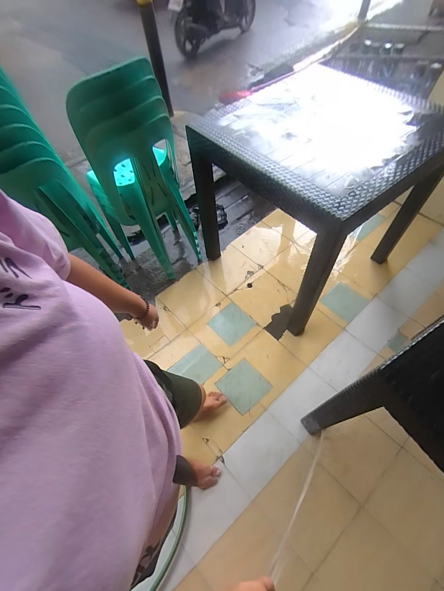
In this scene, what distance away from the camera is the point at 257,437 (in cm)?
112.8

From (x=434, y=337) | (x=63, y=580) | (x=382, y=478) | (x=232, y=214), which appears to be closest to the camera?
(x=63, y=580)

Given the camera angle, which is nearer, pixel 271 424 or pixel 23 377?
pixel 23 377

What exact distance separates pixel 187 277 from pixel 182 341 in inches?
19.76

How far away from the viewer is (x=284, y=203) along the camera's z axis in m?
0.918

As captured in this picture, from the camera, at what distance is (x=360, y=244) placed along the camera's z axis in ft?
5.956

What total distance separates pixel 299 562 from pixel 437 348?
0.956 metres

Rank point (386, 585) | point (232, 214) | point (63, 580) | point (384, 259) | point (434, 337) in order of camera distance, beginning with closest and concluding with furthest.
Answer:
point (63, 580) → point (434, 337) → point (386, 585) → point (384, 259) → point (232, 214)

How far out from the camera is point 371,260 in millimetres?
1758

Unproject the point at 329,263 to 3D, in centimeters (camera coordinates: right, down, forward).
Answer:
(39.8, -11.1, 95.8)

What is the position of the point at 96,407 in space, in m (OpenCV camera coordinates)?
(-0.087, 0.080, 0.177)

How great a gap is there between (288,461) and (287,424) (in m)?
0.153

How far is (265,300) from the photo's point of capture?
158.7cm

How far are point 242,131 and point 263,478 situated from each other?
58.26 inches

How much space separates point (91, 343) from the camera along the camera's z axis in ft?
0.640

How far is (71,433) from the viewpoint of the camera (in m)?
0.160

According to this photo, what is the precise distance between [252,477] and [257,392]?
1.206ft

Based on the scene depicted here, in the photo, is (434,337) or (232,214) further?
(232,214)

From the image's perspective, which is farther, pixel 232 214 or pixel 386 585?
pixel 232 214

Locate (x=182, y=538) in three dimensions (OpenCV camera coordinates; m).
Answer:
(-0.153, 0.955, 0.921)

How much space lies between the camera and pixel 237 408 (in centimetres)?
120.0

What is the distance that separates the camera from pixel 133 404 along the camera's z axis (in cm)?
22.1

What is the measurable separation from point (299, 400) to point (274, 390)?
0.126 metres
